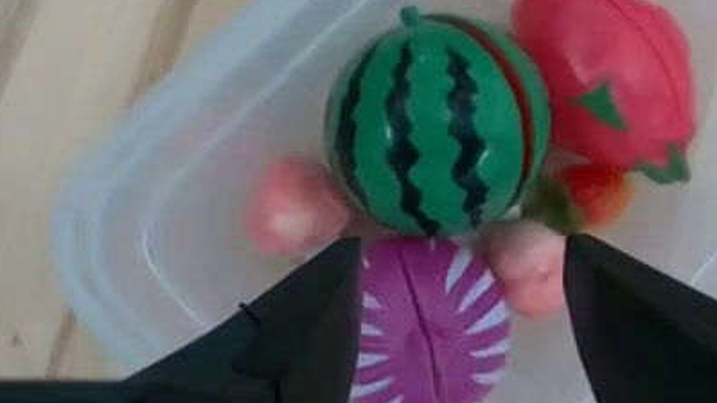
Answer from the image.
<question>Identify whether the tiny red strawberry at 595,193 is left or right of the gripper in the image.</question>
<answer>right</answer>
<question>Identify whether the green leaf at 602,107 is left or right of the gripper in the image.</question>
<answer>right</answer>
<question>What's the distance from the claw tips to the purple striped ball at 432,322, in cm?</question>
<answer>about 5.1cm</answer>
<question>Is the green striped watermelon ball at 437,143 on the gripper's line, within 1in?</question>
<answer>yes</answer>
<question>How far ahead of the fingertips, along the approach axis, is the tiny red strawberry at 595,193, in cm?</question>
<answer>about 7.0cm</answer>
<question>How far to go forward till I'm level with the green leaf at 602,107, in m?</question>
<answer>about 0.062m</answer>
